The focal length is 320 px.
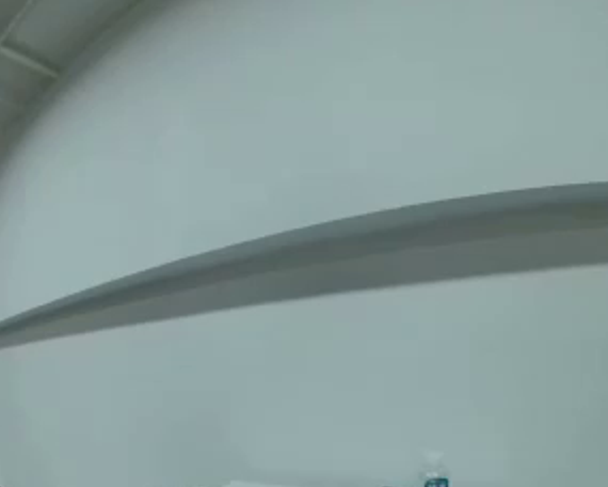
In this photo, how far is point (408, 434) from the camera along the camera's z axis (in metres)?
0.725

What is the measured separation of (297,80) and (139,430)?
4.574ft

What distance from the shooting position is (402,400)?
759 millimetres

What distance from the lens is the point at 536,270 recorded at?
0.727 meters

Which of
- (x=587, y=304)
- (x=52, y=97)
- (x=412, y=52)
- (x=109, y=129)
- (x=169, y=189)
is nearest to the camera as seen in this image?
(x=587, y=304)

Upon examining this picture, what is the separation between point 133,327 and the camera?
121.5cm

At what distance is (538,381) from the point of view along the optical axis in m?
0.647

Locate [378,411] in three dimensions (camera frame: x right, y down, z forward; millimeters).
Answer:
(206, 437, 773)

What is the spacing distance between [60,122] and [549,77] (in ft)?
7.165

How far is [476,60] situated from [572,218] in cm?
46.5

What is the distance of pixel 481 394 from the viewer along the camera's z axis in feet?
2.265

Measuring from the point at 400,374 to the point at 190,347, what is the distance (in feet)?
2.369

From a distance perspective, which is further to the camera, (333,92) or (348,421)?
(333,92)

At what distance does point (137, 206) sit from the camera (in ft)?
3.711

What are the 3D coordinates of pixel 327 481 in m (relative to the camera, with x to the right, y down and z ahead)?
(0.073, 0.672, 0.761)

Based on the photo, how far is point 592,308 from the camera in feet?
2.119

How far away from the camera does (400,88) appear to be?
2.752ft

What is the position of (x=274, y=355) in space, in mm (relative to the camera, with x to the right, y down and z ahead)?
(-91, 335, 936)

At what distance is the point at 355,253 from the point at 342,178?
0.711 ft

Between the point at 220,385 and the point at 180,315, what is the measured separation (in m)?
0.311

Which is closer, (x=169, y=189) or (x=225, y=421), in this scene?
(x=225, y=421)

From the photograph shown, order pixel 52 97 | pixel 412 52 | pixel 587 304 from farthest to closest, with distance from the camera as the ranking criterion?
pixel 52 97 > pixel 412 52 > pixel 587 304

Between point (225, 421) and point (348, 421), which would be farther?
point (225, 421)
